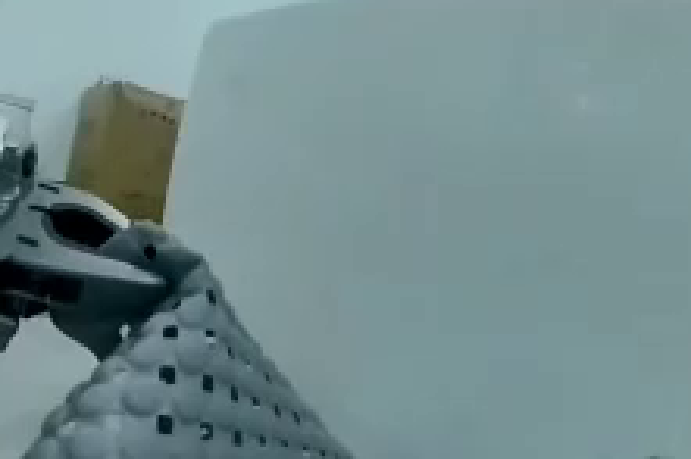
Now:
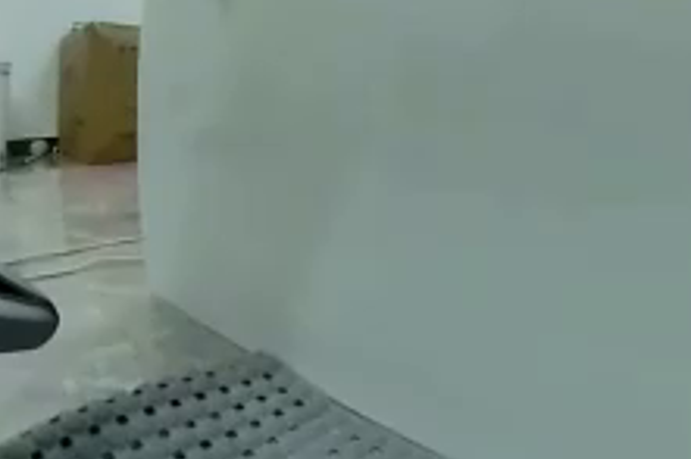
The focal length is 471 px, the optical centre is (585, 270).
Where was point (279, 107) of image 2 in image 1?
[313, 205]
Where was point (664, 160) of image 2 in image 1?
[635, 281]
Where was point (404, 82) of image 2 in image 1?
[430, 201]
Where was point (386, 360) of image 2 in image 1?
[387, 434]
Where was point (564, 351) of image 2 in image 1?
[547, 430]
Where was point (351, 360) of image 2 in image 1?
[353, 432]
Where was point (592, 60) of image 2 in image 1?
[583, 201]
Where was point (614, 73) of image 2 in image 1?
[599, 212]
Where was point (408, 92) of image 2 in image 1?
[432, 209]
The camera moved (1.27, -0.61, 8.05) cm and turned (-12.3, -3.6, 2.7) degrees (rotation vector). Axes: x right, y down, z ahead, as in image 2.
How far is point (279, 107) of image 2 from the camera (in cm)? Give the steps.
In image 1: (313, 205)
Lens distortion: too large to triangulate
Depth ≈ 38.7 cm
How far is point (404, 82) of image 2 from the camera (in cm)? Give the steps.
In image 1: (430, 201)
Lens distortion: too large to triangulate
Depth ≈ 33.2 cm
